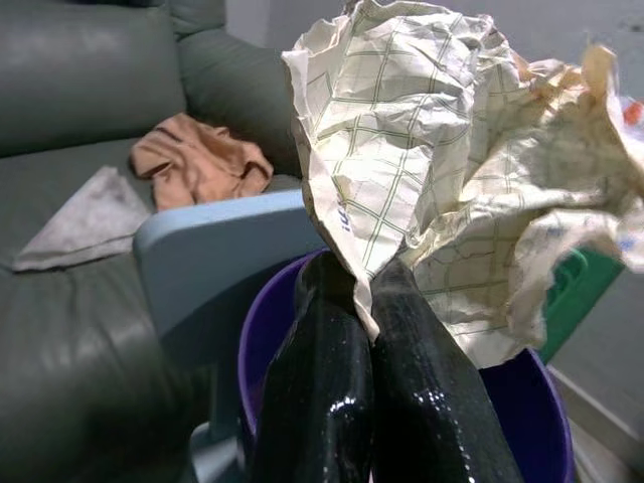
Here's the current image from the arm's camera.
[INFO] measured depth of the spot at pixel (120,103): 794 mm
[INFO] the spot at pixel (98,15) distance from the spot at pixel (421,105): 919 mm
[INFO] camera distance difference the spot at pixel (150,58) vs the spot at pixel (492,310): 703 mm
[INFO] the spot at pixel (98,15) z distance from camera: 783 mm
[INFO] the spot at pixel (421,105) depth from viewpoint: 110 mm
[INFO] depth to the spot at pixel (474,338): 115 mm
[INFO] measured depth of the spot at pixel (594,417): 1054 mm
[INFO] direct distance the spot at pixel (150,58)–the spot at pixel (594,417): 1371 mm
